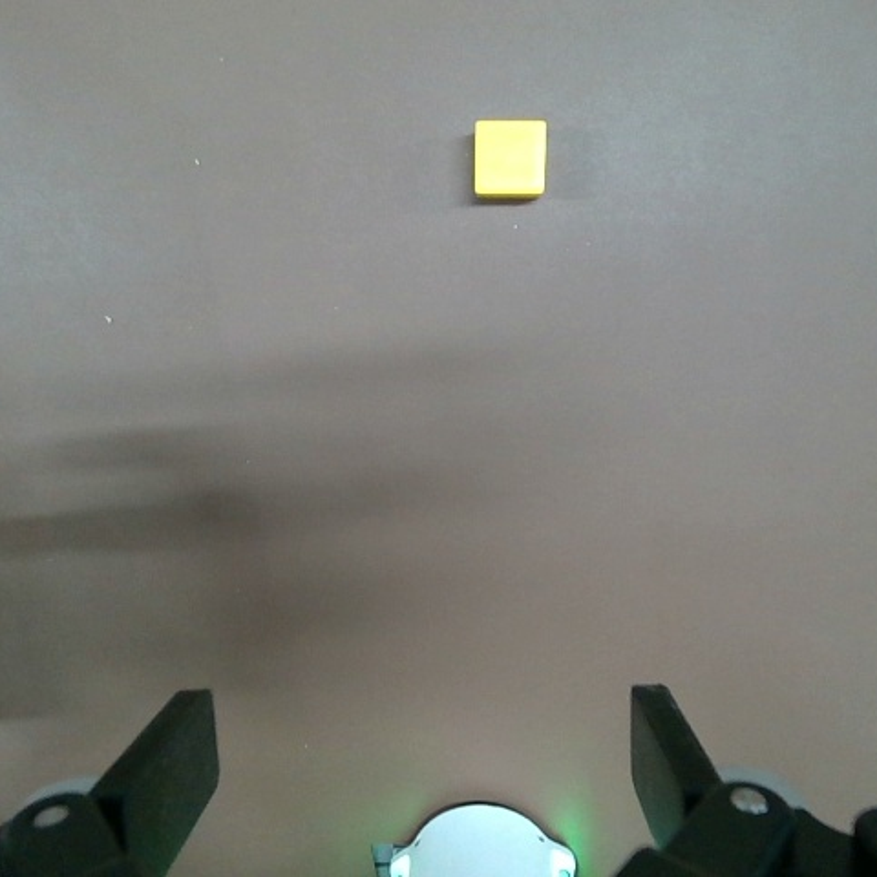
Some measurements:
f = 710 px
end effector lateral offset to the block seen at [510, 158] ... right by 0.043 m
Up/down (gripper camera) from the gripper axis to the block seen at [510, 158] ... up
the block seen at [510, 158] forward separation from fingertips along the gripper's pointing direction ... 0.370 m
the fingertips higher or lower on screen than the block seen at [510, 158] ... lower
